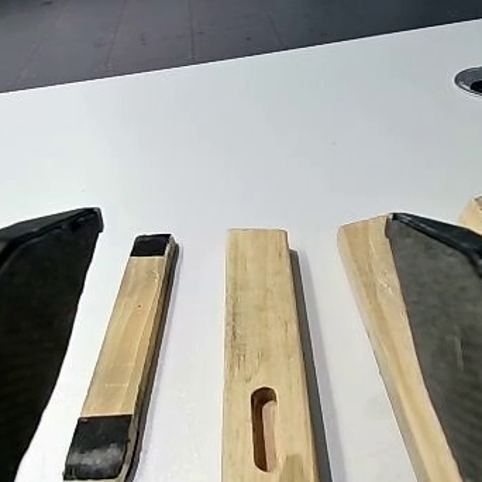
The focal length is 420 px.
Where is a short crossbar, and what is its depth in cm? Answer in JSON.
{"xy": [124, 358], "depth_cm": 20.4}
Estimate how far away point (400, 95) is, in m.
0.381
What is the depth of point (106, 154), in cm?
36.0
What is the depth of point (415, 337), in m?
0.082
